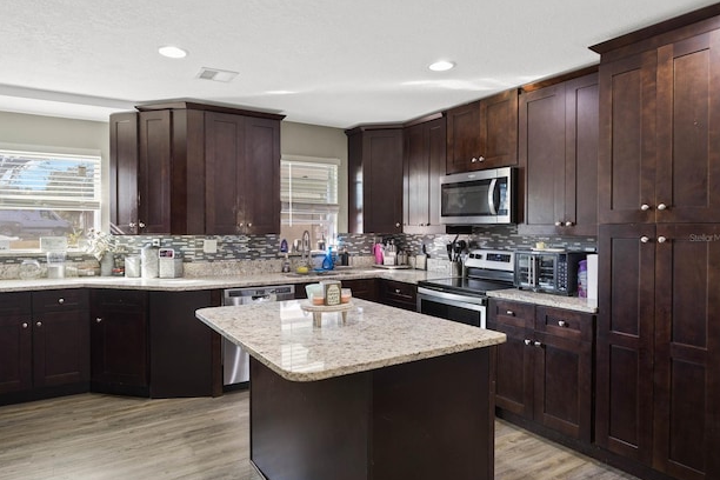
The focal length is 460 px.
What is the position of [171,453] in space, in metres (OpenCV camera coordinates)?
(-1.15, 1.30, 2.80)

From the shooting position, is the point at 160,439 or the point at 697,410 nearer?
the point at 697,410

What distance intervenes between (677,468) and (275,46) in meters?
3.16

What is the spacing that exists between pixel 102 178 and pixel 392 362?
3855 mm

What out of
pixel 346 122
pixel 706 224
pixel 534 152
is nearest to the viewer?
pixel 706 224

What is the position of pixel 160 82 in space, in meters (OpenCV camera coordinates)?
(-1.49, -1.17, 3.43)

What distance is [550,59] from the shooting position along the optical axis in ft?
9.66

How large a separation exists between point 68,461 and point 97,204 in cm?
243

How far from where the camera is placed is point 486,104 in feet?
12.4

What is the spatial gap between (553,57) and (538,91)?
1.51ft

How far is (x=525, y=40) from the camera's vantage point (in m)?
2.65

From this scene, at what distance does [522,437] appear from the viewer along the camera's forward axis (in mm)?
3083

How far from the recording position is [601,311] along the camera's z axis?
2.69 meters

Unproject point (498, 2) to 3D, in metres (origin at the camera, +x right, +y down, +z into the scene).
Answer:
(0.66, -1.13, 2.21)

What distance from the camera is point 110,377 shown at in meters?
3.75

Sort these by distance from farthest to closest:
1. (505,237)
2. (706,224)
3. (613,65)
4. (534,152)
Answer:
(505,237) → (534,152) → (613,65) → (706,224)

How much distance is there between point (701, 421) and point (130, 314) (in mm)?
3807

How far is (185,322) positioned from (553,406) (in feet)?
9.05

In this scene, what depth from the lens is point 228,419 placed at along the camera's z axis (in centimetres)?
332

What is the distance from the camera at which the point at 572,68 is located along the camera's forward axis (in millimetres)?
3101

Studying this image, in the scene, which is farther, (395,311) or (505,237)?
(505,237)

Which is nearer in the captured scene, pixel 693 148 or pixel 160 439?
pixel 693 148

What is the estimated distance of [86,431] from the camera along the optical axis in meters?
3.09
